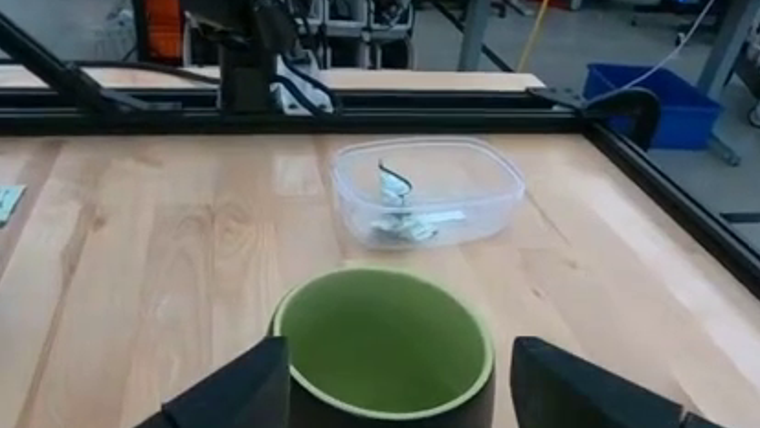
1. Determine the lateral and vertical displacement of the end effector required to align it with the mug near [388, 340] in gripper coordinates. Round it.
right: 1 centimetre, down: 7 centimetres
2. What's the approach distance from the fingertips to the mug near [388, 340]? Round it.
14 centimetres
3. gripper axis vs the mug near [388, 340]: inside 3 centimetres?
no
